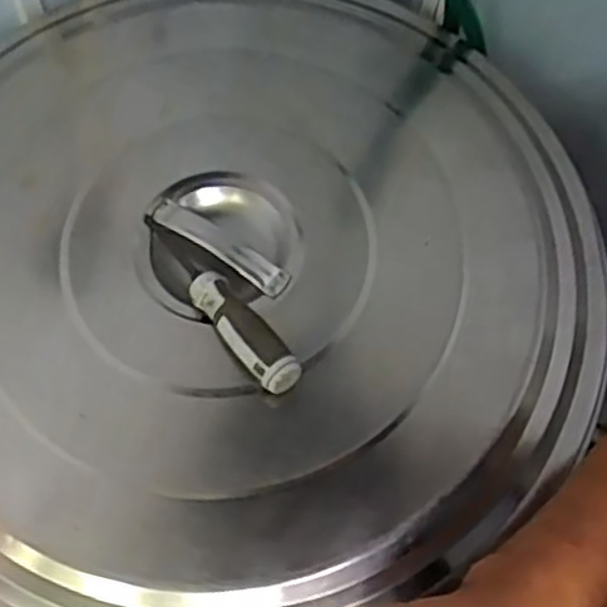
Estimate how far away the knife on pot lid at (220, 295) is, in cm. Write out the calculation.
Edge pixels: (156, 211), (294, 386)
True span: about 17.0 cm
Apparent span = sqrt((294 - 156)^2 + (386 - 211)^2) = 223 px
Focal length: about 790 px
Distance = focal length * true span / apparent span = 790 * 17.0 / 223 = 60.2 cm
